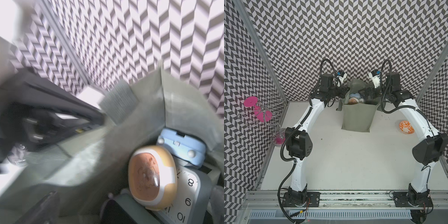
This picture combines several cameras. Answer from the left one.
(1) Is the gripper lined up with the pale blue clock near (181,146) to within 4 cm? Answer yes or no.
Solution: no
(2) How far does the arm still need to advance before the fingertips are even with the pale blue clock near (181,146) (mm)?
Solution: approximately 94 mm
